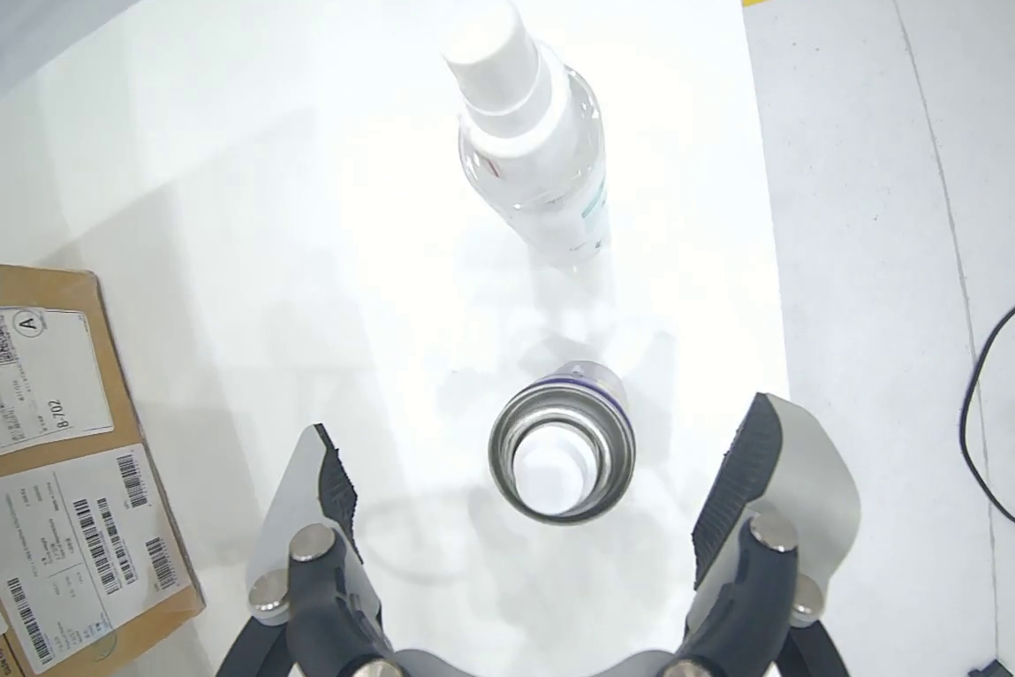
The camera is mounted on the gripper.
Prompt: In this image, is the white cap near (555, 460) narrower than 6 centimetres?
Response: yes

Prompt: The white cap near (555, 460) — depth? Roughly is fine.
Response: Its depth is about 11 centimetres.

